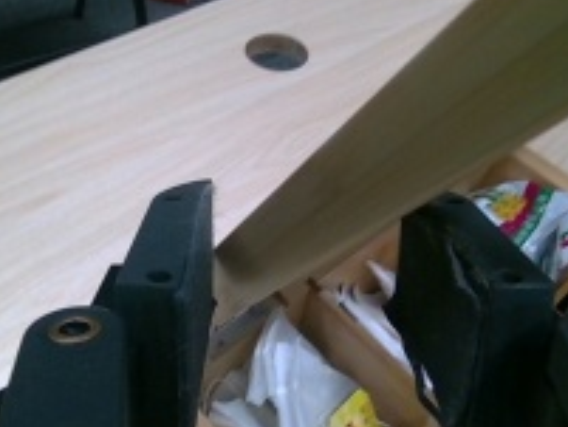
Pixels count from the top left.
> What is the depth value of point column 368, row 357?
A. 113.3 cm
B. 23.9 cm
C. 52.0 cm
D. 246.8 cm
B
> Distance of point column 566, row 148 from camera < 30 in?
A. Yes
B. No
A
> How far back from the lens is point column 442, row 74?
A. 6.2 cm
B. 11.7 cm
A
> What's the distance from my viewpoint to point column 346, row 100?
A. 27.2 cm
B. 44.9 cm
B
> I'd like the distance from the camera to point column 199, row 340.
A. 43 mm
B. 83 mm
B
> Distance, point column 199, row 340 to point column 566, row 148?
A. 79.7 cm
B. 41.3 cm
B
